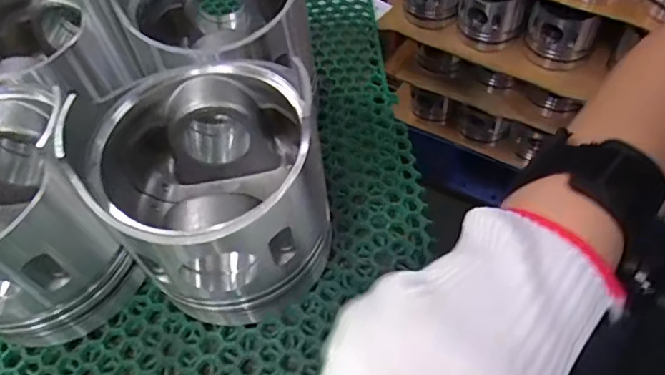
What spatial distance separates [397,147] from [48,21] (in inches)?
9.25

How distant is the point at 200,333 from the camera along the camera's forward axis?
0.882 ft

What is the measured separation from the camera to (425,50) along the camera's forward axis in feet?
2.827

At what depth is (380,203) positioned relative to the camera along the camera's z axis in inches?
12.04

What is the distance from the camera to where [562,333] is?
0.172 metres

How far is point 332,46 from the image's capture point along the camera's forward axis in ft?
1.295

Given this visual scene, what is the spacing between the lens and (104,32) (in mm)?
286

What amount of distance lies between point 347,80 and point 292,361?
0.204 meters

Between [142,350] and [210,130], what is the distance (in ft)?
0.397

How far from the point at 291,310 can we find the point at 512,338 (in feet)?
0.440

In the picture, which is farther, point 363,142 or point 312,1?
point 312,1

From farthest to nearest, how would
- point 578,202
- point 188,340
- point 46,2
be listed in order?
point 46,2 → point 188,340 → point 578,202

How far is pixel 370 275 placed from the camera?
0.279 m

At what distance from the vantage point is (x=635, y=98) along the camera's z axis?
0.263m

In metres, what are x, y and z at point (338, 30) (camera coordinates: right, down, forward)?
(0.005, -0.124, 0.403)

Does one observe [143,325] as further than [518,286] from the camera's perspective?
Yes

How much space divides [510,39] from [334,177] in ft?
1.859

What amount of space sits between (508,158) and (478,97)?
0.137 m

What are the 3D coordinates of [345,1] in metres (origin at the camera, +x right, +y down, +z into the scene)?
(0.011, -0.155, 0.426)

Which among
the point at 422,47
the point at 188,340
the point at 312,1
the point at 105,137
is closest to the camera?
the point at 105,137

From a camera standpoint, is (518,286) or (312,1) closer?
(518,286)

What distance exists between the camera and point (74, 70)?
28.7 centimetres

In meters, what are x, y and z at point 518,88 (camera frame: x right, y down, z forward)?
(0.315, -0.168, 0.862)
